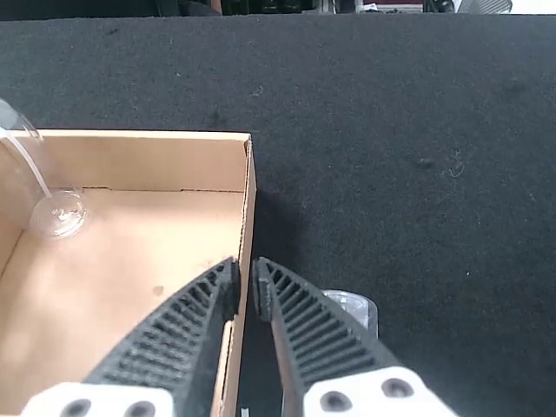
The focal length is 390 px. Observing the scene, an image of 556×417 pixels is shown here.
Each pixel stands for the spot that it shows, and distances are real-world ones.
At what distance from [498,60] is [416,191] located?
0.475 ft

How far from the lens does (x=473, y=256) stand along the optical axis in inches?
8.96

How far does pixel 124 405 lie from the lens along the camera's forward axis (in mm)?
71

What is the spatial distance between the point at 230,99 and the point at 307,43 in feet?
0.28

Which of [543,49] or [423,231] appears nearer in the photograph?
[423,231]

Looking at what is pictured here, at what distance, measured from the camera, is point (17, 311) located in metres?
0.23

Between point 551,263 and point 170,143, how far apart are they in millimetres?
228

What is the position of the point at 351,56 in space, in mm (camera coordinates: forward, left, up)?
(318, -63, 119)

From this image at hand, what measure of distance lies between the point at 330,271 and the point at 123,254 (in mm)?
130

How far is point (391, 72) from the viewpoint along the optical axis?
1.002 ft

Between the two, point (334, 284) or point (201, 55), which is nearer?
point (334, 284)

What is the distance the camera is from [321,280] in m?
0.23

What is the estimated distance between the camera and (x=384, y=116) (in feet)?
0.93

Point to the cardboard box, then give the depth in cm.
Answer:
(129, 160), 24.7 cm

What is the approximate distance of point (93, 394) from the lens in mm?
74

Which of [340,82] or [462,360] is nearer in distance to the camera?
[462,360]

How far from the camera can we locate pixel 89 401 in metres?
0.07

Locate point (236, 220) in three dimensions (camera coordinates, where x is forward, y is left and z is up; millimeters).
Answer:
(256, 24, -10)
